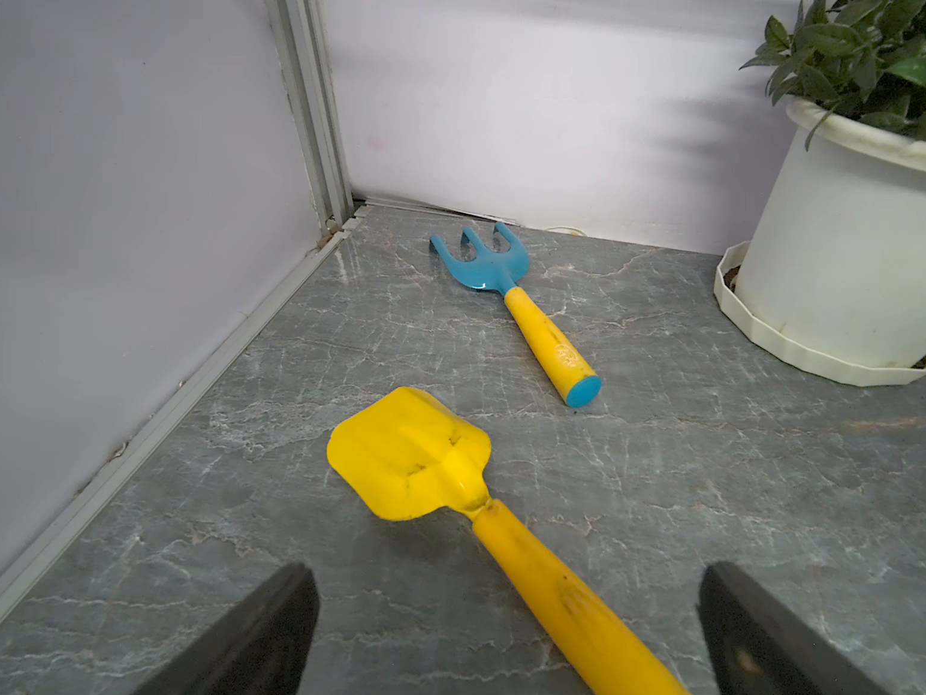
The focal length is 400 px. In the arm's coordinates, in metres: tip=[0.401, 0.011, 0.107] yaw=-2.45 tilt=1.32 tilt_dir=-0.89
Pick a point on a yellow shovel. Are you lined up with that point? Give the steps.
Yellow shovel: at (409, 456)
Spot straight below the gripper: (486, 688)
Gap right in the picture ≈ -0.042 m
Gap up in the picture ≈ 0.081 m
Picture right, in the arm's axes = (cos(yaw), sin(yaw)) = (cos(-2.45), sin(-2.45)) = (-0.770, -0.638)
Picture up, in the arm's axes = (-sin(yaw), cos(yaw)) = (0.638, -0.770)
Move = gap right * picture right + gap up * picture up = -0.042 * (-0.770, -0.638) + 0.081 * (0.638, -0.770) = (0.084, -0.036) m
Target = tip + move = (0.401, 0.011) + (0.084, -0.036) = (0.485, -0.025) m
Length of the move = sqrt(0.084^2 + (-0.036)^2) = 0.091 m
Lined up (within 0.02 m)? 0.091 >= 0.02, so no
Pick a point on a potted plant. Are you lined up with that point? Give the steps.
Potted plant: at (921, 193)
Spot straight below the gripper: (486, 688)
Gap right in the picture ≈ 0.214 m
Gap up in the picture ≈ 0.168 m
Picture right, in the arm's axes = (cos(yaw), sin(yaw)) = (cos(-2.45), sin(-2.45)) = (-0.770, -0.638)
Picture up, in the arm's axes = (-sin(yaw), cos(yaw)) = (0.638, -0.770)
Move = gap right * picture right + gap up * picture up = 0.214 * (-0.770, -0.638) + 0.168 * (0.638, -0.770) = (-0.058, -0.266) m
Target = tip + move = (0.401, 0.011) + (-0.058, -0.266) = (0.343, -0.255) m
Length of the move = sqrt((-0.058)^2 + (-0.266)^2) = 0.272 m
Lined up (within 0.02 m)? 0.272 >= 0.02, so no
